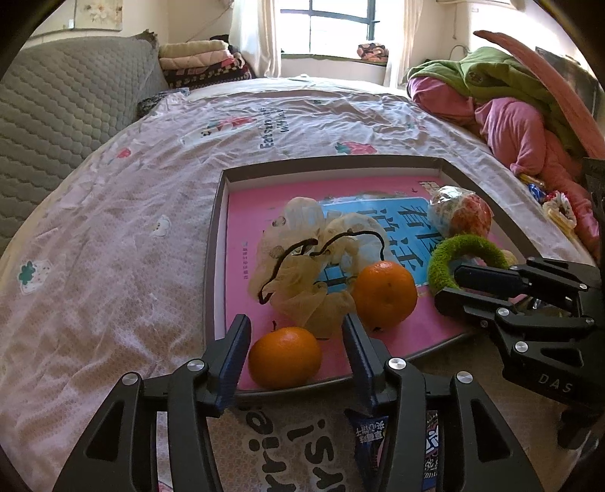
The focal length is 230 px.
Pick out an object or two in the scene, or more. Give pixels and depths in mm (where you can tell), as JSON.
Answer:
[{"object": "small orange", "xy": [286, 358], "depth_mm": 101}, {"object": "grey-rimmed tray", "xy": [214, 257], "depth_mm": 161}, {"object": "crumpled mesh bag", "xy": [314, 260]}]

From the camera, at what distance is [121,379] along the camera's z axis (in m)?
0.058

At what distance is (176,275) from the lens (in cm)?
17.3

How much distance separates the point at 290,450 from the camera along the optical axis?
0.317 feet

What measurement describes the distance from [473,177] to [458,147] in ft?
0.540

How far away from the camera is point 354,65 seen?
6.473ft

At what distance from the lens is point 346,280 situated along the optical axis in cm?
15.8

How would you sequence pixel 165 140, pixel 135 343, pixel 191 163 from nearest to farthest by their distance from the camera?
pixel 135 343, pixel 191 163, pixel 165 140

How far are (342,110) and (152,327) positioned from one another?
591 mm

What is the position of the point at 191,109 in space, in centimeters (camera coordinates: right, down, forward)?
(-32.3, -44.9, 54.1)

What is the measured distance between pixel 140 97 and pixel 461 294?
1399mm

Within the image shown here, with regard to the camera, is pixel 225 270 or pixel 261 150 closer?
pixel 225 270

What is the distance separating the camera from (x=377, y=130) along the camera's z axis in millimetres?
420

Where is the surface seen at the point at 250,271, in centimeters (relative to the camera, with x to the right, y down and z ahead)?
(-3.7, 0.9, 17.7)

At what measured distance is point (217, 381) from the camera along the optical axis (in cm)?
6.8

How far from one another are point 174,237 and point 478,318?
247 mm

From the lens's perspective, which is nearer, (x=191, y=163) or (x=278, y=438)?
(x=278, y=438)

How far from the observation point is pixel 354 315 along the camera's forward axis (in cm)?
10.5
